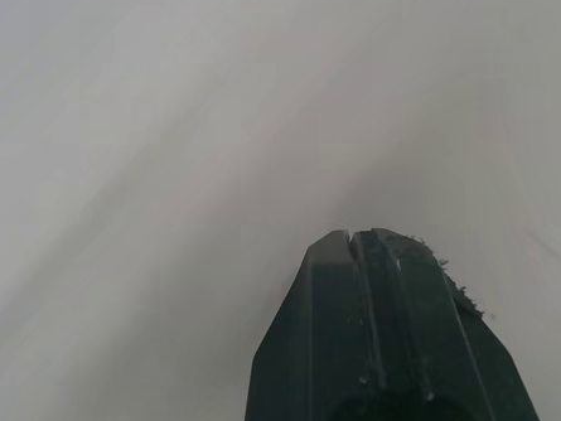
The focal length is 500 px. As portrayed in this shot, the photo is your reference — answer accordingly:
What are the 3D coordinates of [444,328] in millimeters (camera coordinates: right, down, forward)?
(21, 15, 61)

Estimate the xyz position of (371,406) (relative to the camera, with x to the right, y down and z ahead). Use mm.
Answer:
(10, 22, 55)

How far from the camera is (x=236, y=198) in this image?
0.131 metres

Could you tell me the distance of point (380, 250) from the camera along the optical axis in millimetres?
74

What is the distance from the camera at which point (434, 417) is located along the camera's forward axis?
55 millimetres

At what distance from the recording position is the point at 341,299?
6.6cm

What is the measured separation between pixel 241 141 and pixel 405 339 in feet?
0.291

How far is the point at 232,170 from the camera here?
0.134m

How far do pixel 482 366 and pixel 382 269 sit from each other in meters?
0.018

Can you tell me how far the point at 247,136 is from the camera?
0.138 metres

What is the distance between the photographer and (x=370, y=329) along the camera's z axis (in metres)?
0.061

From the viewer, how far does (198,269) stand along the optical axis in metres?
0.122

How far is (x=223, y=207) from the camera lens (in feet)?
0.427

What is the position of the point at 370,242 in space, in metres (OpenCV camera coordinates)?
(0.014, 0.005, 0.078)
